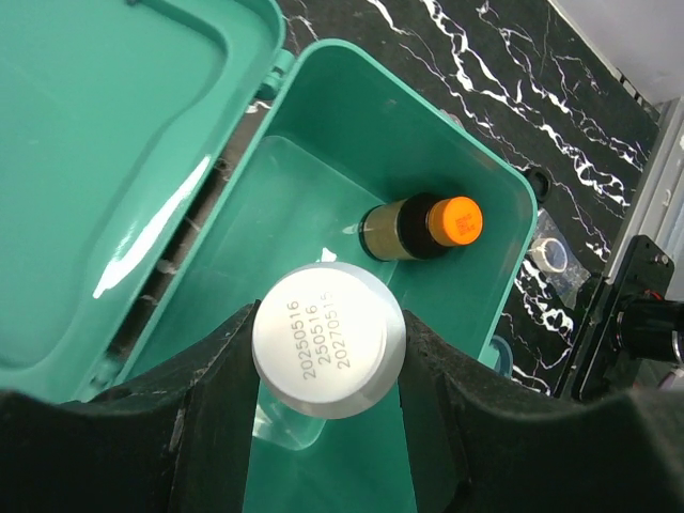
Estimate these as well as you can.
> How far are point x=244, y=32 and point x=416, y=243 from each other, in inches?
roughly 6.0 inches
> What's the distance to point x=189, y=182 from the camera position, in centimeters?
roughly 17.7 centimeters
